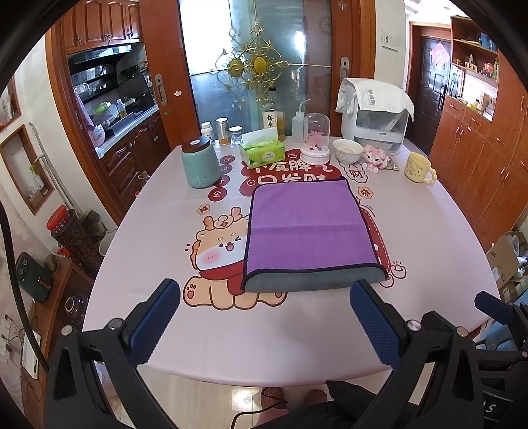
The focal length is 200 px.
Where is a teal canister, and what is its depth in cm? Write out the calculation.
Pixel: (200, 163)
Edges: (183, 168), (217, 157)
Size in pixels = √((217 − 183)² + (168 − 157)²) = 36 px
Physical size ≈ 10.5 cm
Depth = focal length × physical size / size in pixels = 200 × 10.5 / 36 = 58.3 cm
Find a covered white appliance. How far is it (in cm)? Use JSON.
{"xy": [373, 119], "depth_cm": 60.9}
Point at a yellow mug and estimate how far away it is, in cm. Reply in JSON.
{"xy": [419, 168], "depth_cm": 53.4}
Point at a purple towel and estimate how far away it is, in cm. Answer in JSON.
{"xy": [307, 224], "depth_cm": 47.4}
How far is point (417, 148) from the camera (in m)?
2.362
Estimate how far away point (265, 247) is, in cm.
43.8
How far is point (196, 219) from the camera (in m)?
0.517
